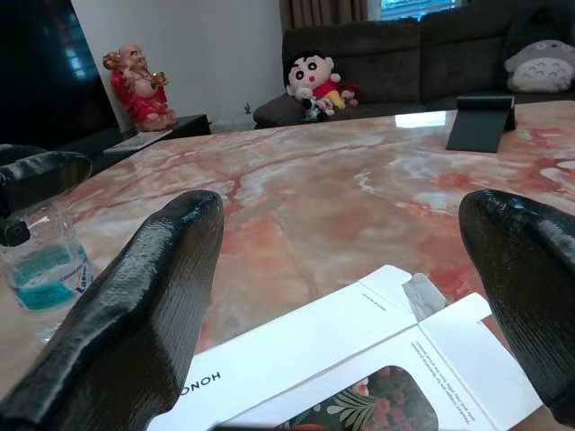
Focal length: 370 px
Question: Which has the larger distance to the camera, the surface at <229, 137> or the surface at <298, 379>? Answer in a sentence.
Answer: Of the surface at <229, 137> and the surface at <298, 379>, the one with the larger depth is the surface at <229, 137>.

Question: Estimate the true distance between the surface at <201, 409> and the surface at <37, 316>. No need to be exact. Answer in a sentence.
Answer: The distance from the surface at <201, 409> to the surface at <37, 316> is 16 cm.

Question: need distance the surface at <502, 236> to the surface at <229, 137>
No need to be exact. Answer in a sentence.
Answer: Between the surface at <502, 236> and the surface at <229, 137>, the distance is 77 cm.

